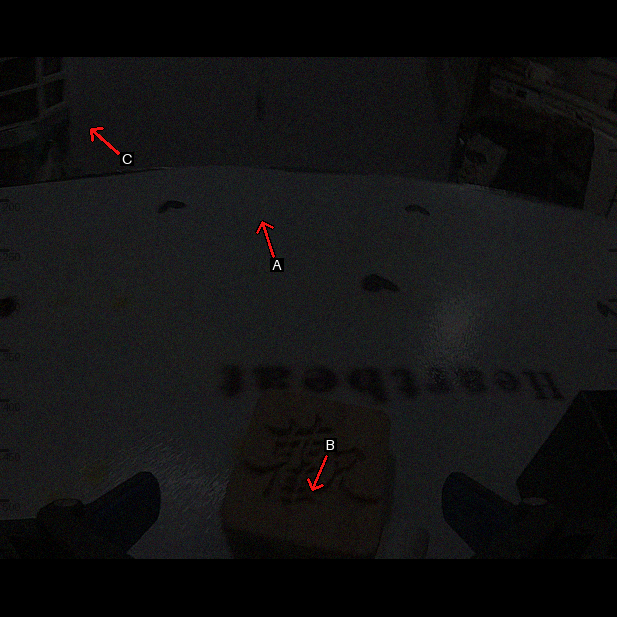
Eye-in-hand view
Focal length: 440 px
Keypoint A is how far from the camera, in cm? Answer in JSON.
{"value_cm": 38.7}

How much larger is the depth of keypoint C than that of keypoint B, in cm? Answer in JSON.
{"value_cm": 88.8}

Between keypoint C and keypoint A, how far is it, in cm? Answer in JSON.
{"value_cm": 97.1}

